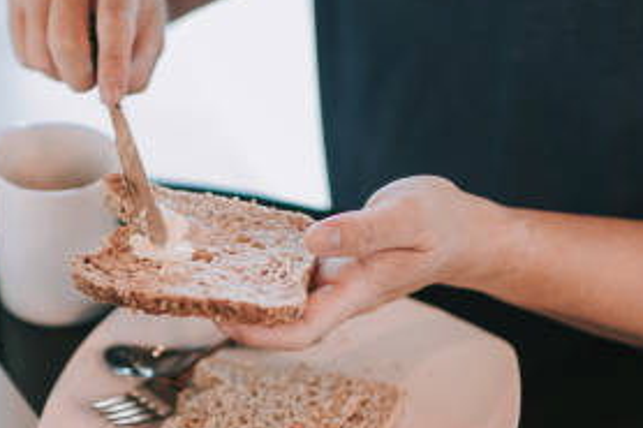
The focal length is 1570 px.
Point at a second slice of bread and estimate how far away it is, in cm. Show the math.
Position in the image: (202, 260)
Opposite edges: (77, 255), (315, 264)
Size in the image = √((315 − 77)² + (264 − 255)²) = 238 px
Actual size ≈ 12.3 cm
Depth = focal length × actual size ÷ size in the image = 1570 × 12.3 ÷ 238 = 81.1 cm
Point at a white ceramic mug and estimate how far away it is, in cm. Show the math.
Position in the image: (47, 216)
Opposite edges: (40, 325), (54, 123)
Size in the image = √((54 − 40)² + (325 − 123)²) = 202 px
Actual size ≈ 11.0 cm
Depth = focal length × actual size ÷ size in the image = 1570 × 11.0 ÷ 202 = 85.5 cm
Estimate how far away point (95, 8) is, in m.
0.869
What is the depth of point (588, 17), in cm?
89.6
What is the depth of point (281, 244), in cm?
83.2
